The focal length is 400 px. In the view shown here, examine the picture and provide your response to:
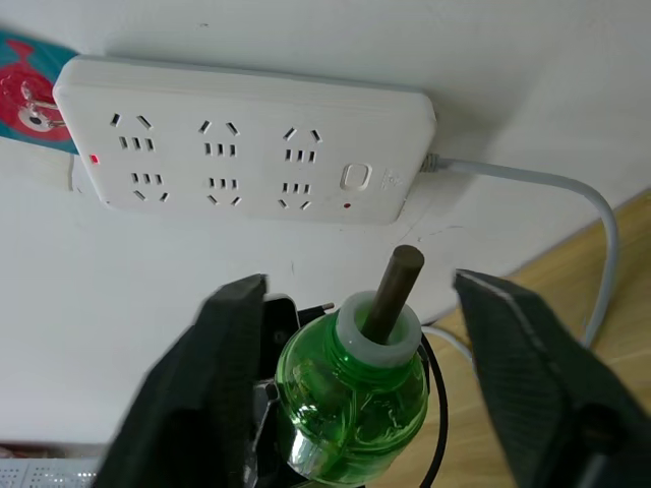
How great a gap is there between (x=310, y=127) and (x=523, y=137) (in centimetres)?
15.5

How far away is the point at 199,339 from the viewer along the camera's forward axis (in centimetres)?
7.3

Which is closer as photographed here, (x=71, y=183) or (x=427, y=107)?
(x=427, y=107)

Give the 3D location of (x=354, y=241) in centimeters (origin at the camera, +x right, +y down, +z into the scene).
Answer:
(2.6, 0.0, 36.0)

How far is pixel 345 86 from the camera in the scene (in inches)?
7.93

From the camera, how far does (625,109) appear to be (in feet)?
0.810

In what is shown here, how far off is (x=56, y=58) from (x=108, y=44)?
0.033 m

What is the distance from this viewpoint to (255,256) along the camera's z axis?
367mm

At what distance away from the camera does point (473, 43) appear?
0.685 feet

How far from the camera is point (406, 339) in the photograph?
100 millimetres

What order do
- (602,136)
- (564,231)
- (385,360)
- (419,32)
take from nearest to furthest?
(385,360)
(419,32)
(602,136)
(564,231)

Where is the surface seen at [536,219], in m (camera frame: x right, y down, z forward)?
(0.187, -0.020, 0.349)

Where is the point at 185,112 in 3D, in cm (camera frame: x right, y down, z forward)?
(-7.0, -6.4, 19.7)

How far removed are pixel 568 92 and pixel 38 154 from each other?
33.7 centimetres

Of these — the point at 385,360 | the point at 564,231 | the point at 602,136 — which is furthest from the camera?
the point at 564,231

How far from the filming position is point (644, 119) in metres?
0.254

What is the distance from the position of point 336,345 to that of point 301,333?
0.69 inches

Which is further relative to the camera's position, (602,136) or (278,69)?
(602,136)

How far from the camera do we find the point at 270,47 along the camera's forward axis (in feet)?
0.649

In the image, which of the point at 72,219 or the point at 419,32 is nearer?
the point at 419,32

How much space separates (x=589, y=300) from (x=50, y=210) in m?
0.425

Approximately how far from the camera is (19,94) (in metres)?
0.213

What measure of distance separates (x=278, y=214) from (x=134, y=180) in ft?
0.292
